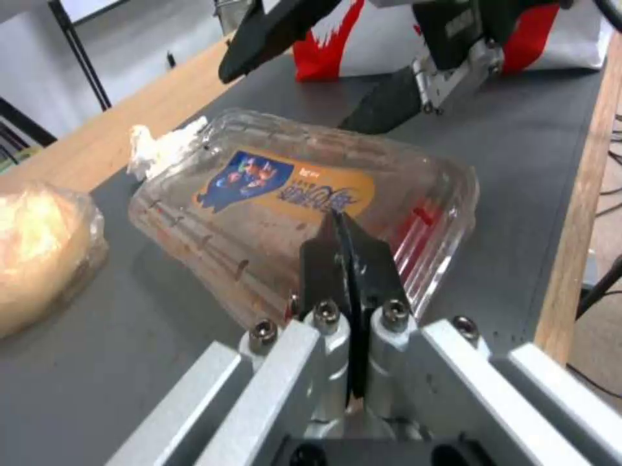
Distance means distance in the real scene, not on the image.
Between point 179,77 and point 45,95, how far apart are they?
2329 millimetres

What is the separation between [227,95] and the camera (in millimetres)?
412

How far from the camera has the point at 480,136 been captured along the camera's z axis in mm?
220

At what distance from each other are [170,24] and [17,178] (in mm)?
2768

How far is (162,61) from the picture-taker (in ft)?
8.99

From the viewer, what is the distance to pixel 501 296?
14.3 cm

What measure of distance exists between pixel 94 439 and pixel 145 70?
3.03 metres

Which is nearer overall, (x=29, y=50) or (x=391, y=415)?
(x=391, y=415)

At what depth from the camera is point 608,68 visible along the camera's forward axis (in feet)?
0.76

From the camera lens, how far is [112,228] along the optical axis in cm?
26.8

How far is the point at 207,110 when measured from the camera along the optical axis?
392 millimetres

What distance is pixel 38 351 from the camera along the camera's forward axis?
0.640 ft

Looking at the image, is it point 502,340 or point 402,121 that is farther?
point 402,121

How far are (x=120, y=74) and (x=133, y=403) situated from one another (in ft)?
9.65

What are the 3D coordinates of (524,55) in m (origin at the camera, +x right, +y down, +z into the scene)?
(0.164, -0.102, 0.237)

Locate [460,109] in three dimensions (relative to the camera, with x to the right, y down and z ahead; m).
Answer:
(0.119, -0.074, 0.247)

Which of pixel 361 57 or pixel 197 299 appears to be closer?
pixel 197 299

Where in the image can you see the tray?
(304, 208)
